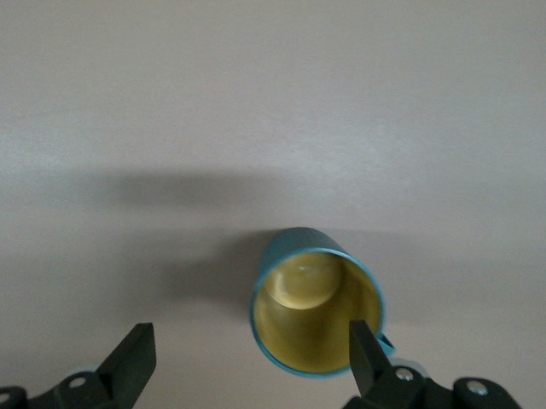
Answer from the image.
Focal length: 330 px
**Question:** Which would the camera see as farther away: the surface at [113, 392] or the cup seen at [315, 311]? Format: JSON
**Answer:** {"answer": "cup seen at [315, 311]"}

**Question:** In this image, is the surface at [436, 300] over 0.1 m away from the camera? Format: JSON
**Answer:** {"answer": true}

